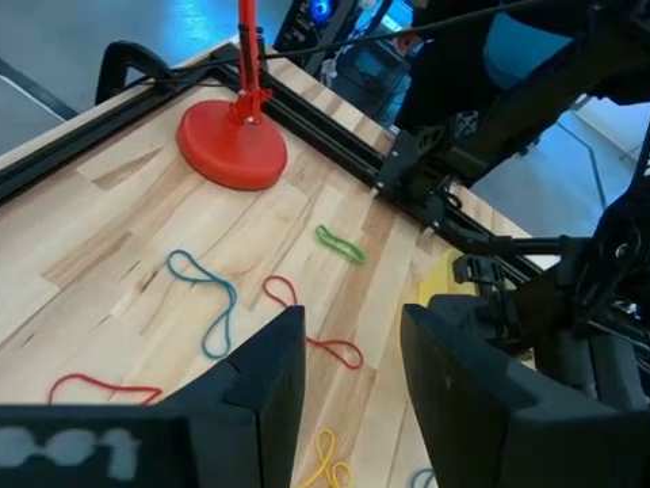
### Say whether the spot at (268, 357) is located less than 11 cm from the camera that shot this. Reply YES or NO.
YES

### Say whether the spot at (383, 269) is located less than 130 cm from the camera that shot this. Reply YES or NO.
YES

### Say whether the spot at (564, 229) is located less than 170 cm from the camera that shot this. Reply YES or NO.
NO

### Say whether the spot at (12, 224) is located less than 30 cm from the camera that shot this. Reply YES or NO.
NO

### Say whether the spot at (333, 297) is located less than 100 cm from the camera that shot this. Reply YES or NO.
YES

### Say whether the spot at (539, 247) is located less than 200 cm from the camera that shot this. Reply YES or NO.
YES

